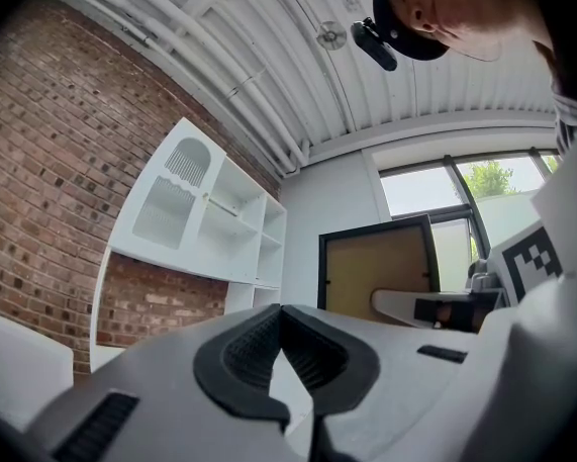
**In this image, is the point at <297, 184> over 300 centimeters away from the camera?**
no

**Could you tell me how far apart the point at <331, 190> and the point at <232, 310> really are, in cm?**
148.5 centimeters

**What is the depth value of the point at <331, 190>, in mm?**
1638 millimeters

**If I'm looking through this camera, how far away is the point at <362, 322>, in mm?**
74 millimeters

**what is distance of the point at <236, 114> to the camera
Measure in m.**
1.142 meters

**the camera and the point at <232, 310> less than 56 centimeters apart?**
no

